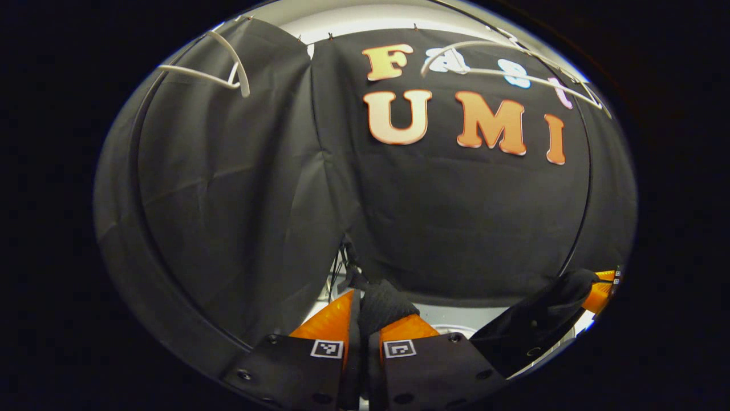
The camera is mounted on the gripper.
Which one's further back, the spot at 363,236 or the spot at 353,96? Answer in JSON. -> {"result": "spot at 363,236"}
between the spot at 295,113 and the spot at 225,212 which is further from camera
Answer in JSON. -> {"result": "spot at 295,113"}
From this vantage point, how far off is the spot at 326,169, in centimetres? Answer in JSON. -> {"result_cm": 97.6}
Estimate the distance that separates the spot at 295,113 and the spot at 225,212. (Unit: centimetres) Answer in JSON. -> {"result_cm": 66.2}
Estimate how far the spot at 353,96 lies from the spot at 222,229 in the physical scene. (Unit: centimetres) Answer in JSON. -> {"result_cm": 94.7}
I need the actual distance from the spot at 485,248 to the spot at 363,236, not the on-screen one. (Unit: centimetres) Answer in JSON. -> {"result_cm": 71.4}
Do you think the spot at 485,248 or the spot at 222,229 is closer to the camera? Answer in JSON. -> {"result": "spot at 222,229"}
